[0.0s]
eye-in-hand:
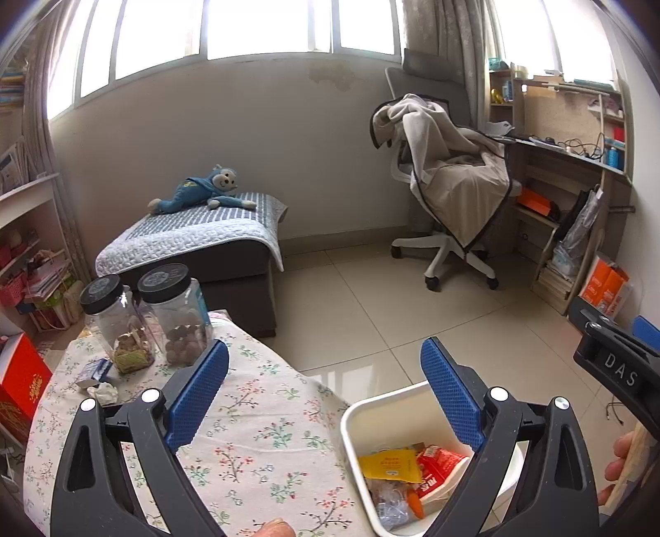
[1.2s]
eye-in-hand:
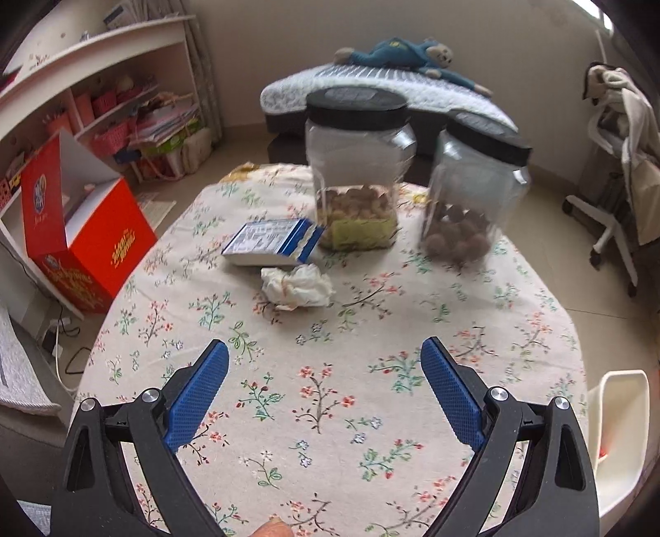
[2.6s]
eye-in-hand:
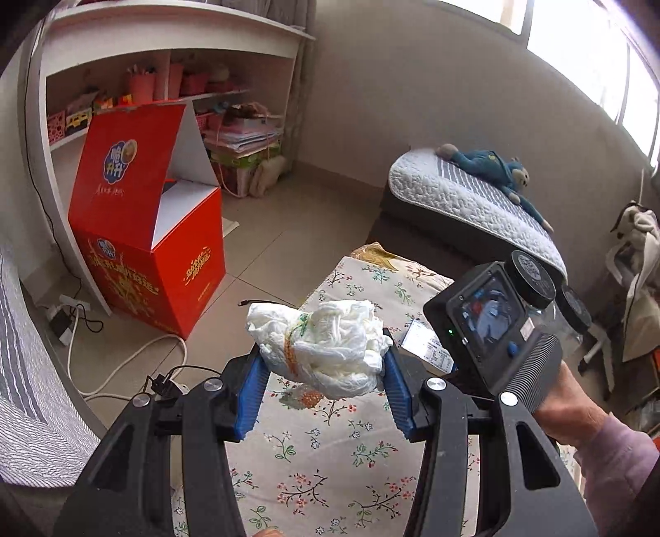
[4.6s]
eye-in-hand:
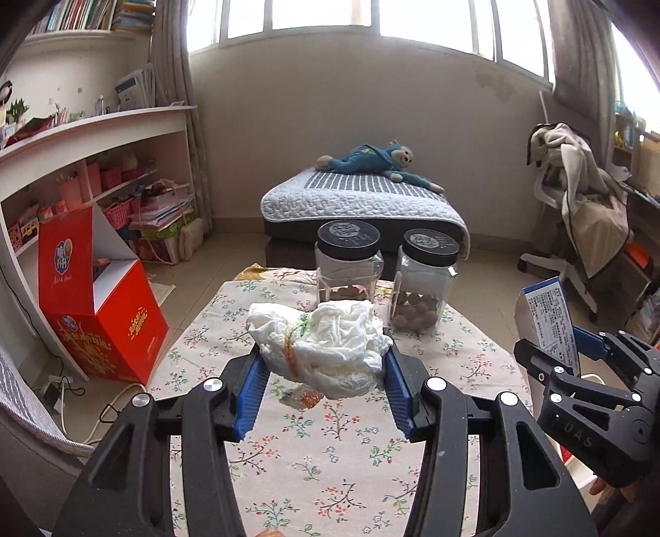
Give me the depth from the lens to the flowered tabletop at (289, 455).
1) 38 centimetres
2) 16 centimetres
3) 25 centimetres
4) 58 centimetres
3
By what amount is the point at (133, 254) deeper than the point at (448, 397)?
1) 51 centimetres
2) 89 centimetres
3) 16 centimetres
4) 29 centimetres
1
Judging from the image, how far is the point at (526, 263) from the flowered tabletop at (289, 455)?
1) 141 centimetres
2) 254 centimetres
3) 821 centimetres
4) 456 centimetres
1
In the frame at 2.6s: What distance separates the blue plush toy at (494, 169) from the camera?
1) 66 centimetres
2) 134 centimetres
1
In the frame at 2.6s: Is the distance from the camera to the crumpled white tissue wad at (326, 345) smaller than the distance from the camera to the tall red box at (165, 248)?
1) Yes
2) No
1
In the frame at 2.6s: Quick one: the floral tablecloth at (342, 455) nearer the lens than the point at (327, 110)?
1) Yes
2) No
1
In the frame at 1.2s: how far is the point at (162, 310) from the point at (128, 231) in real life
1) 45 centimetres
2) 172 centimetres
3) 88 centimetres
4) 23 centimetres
1
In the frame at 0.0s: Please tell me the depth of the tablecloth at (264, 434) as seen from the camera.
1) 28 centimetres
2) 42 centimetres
1
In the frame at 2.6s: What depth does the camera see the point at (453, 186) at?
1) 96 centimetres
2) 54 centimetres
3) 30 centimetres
2
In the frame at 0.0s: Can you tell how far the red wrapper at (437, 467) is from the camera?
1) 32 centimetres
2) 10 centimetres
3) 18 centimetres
1
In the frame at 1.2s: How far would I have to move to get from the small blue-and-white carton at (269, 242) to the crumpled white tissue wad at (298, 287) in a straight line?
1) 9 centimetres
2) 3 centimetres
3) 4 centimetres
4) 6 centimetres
4
